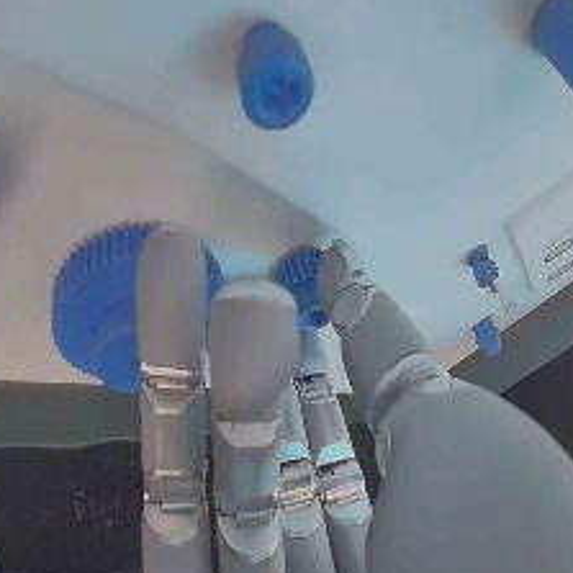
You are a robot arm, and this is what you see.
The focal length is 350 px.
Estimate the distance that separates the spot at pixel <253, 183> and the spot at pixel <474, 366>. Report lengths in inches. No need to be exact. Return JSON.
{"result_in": 14}
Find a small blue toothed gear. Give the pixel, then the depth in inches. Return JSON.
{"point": [114, 291], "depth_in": 4}
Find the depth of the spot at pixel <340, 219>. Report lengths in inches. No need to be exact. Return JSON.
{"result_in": 4}
